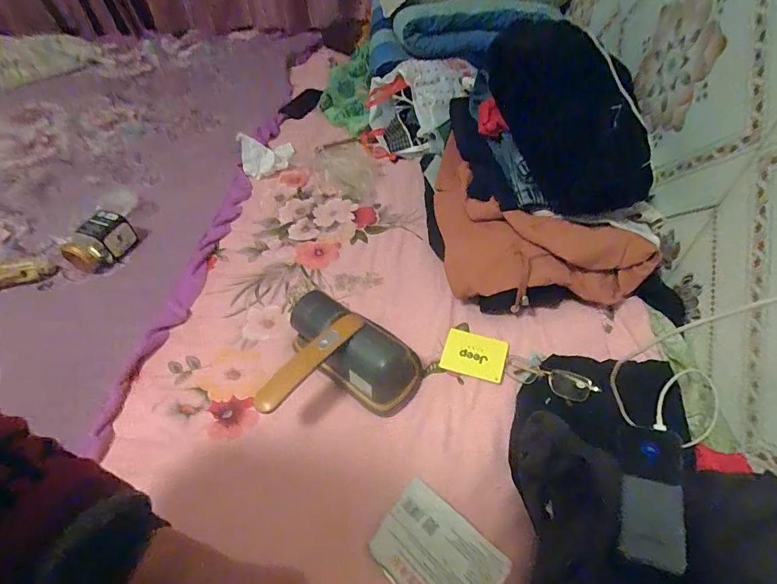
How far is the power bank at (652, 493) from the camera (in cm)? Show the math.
Edge pixels: (653, 429), (652, 568)
True size ≈ 13.1 cm
Size in the image = √((653 − 652)² + (568 − 429)²) = 139 px
Focal length ≈ 410 px
Depth = focal length × true size / size in the image = 410 × 13.1 / 139 = 38.6 cm
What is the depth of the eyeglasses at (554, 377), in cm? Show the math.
Edge pixels: (508, 359), (599, 392)
True size ≈ 13.0 cm
Size in the image = √((599 − 508)² + (392 − 359)²) = 97 px
Depth = focal length × true size / size in the image = 410 × 13.0 / 97 = 54.9 cm
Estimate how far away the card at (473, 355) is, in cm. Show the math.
Edge pixels: (443, 347), (505, 364)
True size ≈ 9.5 cm
Size in the image = √((505 − 443)² + (364 − 347)²) = 64 px
Depth = focal length × true size / size in the image = 410 × 9.5 / 64 = 60.9 cm
